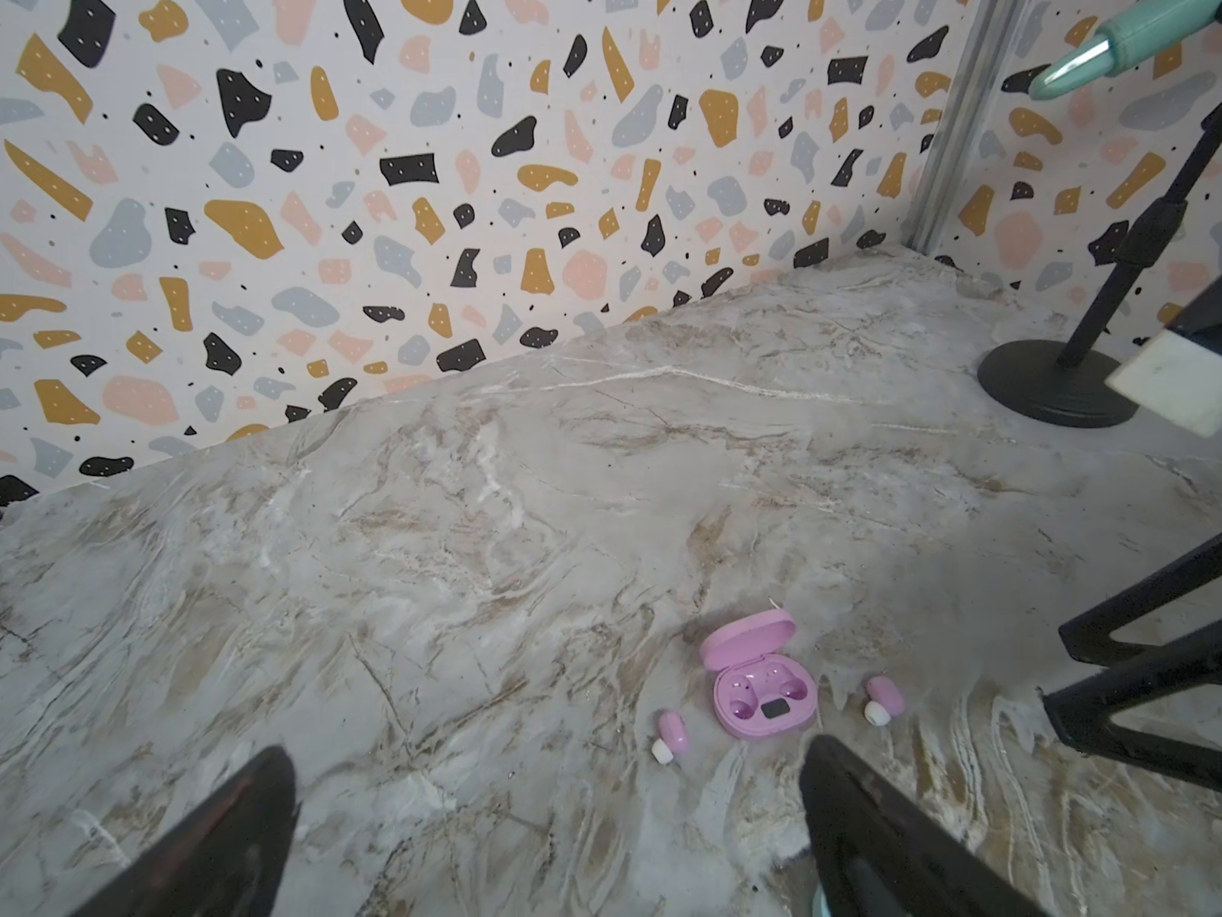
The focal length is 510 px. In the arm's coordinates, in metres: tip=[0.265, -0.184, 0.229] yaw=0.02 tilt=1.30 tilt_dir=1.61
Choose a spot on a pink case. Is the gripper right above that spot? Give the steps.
Pink case: pixel (761, 679)
Spot straight below the gripper: below the image
Gap right in the image: about 0.114 m
Gap up in the image: about 0.115 m
Image right, in the arm's axes = (cos(yaw), sin(yaw)) = (cos(0.02), sin(0.02)) = (1.000, 0.020)
Image up, in the arm's axes = (-sin(yaw), cos(yaw)) = (-0.020, 1.000)
Move = gap right * image right + gap up * image up = 0.114 * (1.000, 0.020) + 0.115 * (-0.020, 1.000) = (0.112, 0.117) m
New position = tip + move = (0.265, -0.184) + (0.112, 0.117) = (0.377, -0.067) m
Length of the move = sqrt(0.112^2 + 0.117^2) = 0.162 m
Lined up (within 0.02 m)? 0.162 >= 0.02, so no
